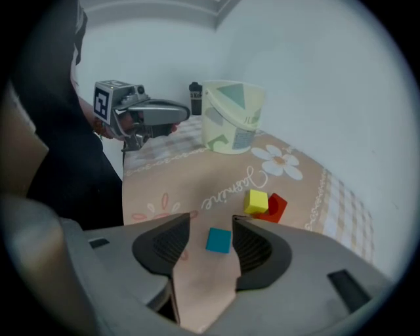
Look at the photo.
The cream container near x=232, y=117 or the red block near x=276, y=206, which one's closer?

The red block

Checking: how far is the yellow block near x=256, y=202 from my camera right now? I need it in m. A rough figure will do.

0.14 m

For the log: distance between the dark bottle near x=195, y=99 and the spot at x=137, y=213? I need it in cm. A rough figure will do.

66 cm

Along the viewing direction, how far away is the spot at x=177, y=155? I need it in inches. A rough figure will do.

11 in

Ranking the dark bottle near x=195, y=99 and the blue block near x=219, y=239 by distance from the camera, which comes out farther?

The dark bottle

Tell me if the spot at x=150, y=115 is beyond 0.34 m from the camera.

No

